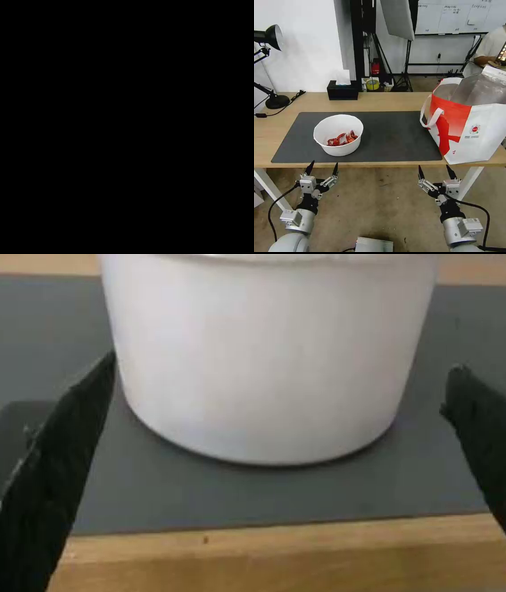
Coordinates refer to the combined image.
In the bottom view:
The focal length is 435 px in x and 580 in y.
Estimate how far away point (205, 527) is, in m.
0.208
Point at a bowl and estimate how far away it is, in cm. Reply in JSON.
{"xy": [268, 326], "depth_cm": 21.3}
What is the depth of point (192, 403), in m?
0.235
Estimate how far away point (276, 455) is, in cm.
24.5
